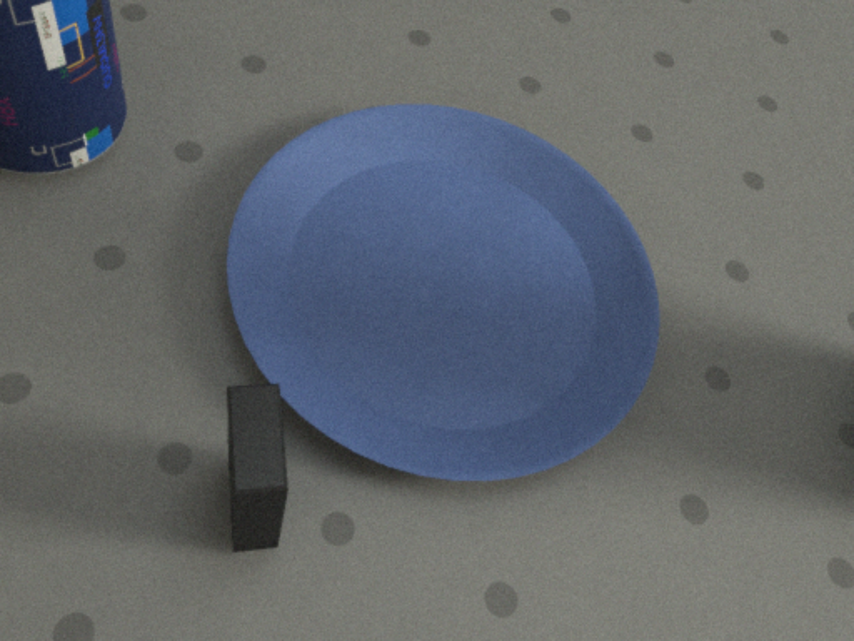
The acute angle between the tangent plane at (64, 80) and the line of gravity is 0 deg.
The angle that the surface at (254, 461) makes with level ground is 0 deg.
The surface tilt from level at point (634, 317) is 27 deg.
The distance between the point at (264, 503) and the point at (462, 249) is 4.9 in.
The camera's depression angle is 58 deg.
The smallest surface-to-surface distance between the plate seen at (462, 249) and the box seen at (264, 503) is 0.4 in.
